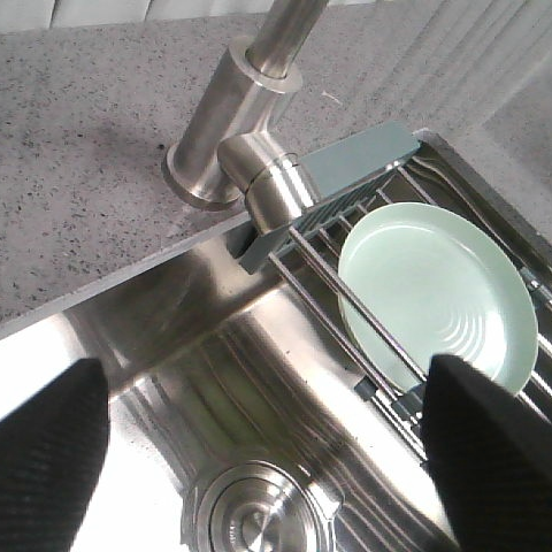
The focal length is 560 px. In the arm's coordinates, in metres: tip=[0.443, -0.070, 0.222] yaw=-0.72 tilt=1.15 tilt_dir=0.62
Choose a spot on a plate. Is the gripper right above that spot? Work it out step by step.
Plate: pixel (439, 284)
Where the gripper would land: below the picture
Error right in the picture: about 0.262 m
Error up in the picture: about 0.247 m
Picture right, in the arm's axes = (cos(yaw), sin(yaw)) = (cos(-0.72), sin(-0.72)) = (0.752, -0.659)
Picture up, in the arm's axes = (-sin(yaw), cos(yaw)) = (0.659, 0.752)
Move = error right * picture right + error up * picture up = 0.262 * (0.752, -0.659) + 0.247 * (0.659, 0.752) = (0.360, 0.013) m
New position = tip + move = (0.443, -0.070) + (0.360, 0.013) = (0.803, -0.057) m
Length of the move = sqrt(0.360^2 + 0.013^2) = 0.360 m
Lined up (within 0.02 m)? 0.360 >= 0.02, so no
